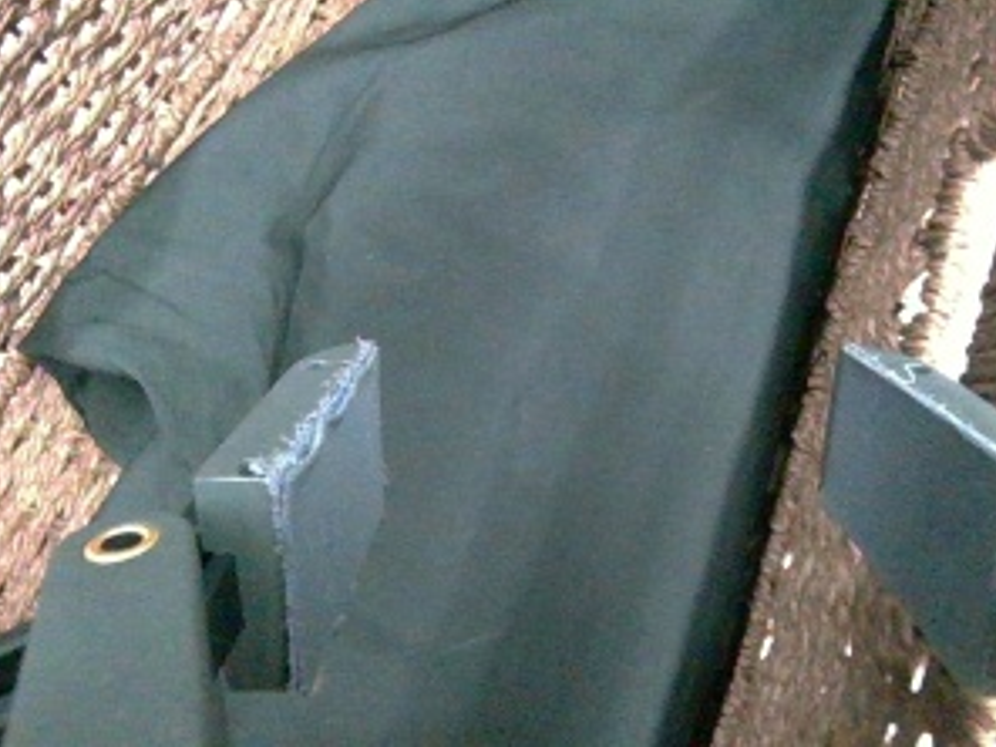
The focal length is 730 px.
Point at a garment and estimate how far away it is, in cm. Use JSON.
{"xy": [523, 190], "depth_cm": 19.7}
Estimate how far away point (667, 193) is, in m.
0.207
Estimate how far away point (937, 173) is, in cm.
19.0
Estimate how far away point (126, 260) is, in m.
0.227
